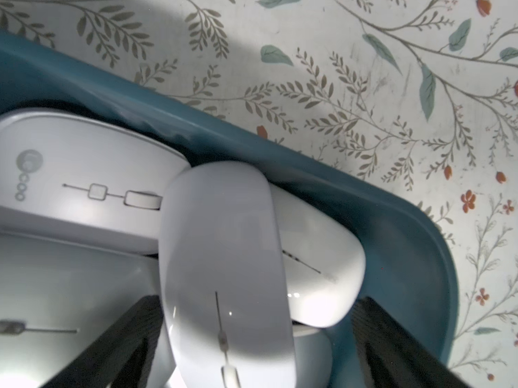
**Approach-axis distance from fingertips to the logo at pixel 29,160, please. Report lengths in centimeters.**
2.7 cm.

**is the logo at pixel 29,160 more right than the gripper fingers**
no

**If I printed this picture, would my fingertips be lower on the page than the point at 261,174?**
Yes.

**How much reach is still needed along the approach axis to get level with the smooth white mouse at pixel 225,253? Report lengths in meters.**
Estimated 0.009 m.

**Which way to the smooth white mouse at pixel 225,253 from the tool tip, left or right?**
Easy: left.

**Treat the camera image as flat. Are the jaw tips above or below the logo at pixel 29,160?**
In the camera image, the jaw tips are below the logo at pixel 29,160.

